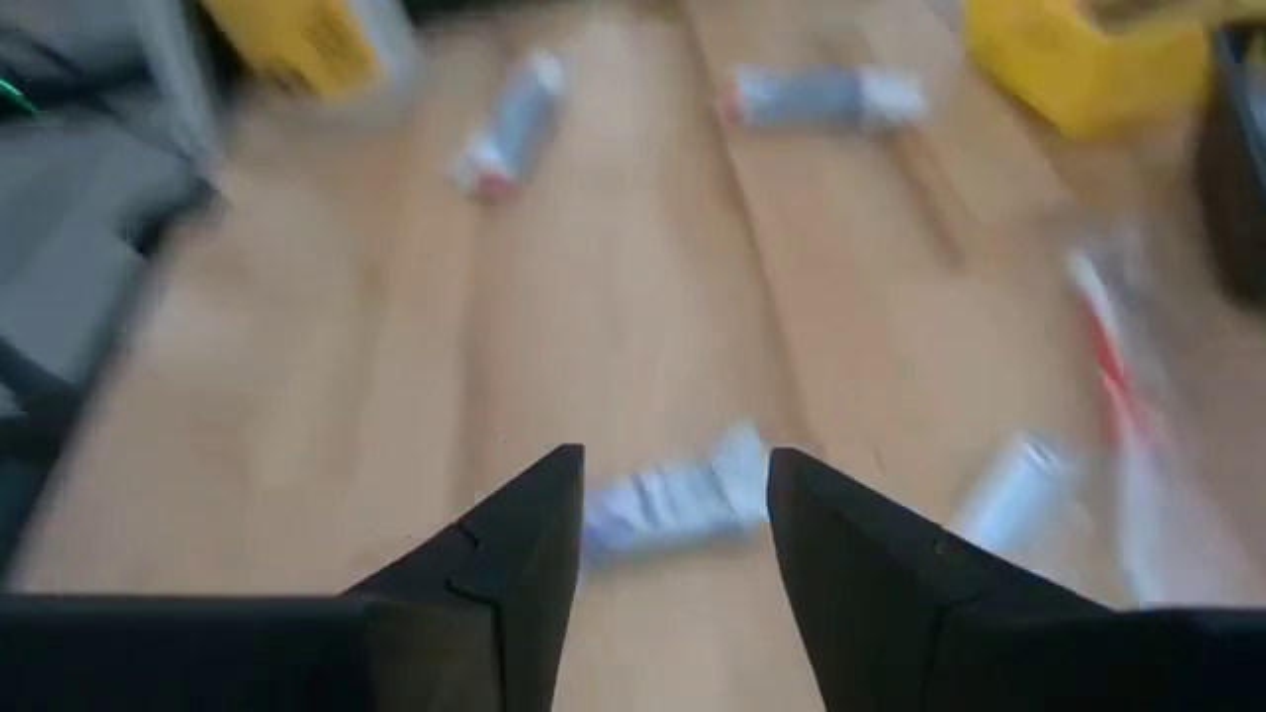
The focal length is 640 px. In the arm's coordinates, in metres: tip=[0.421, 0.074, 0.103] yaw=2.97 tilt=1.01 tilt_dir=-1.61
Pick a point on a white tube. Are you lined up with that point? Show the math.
White tube: pixel (673, 495)
Where the gripper would land, going straight down: (738, 635)
Offset right in the picture ~ -0.016 m
Offset up in the picture ~ 0.041 m
Picture right, in the arm's axes = (cos(yaw), sin(yaw)) = (cos(2.97), sin(2.97)) = (-0.985, 0.171)
Picture up, in the arm's axes = (-sin(yaw), cos(yaw)) = (-0.171, -0.985)
Move = offset right * picture right + offset up * picture up = -0.016 * (-0.985, 0.171) + 0.041 * (-0.171, -0.985) = (0.009, -0.043) m
Goal = tip + move = (0.421, 0.074) + (0.009, -0.043) = (0.430, 0.031) m
Distance to move = sqrt(0.009**2 + (-0.043)**2) = 0.044 m
Lined up (within 0.02 m)? 0.044 >= 0.02, so no
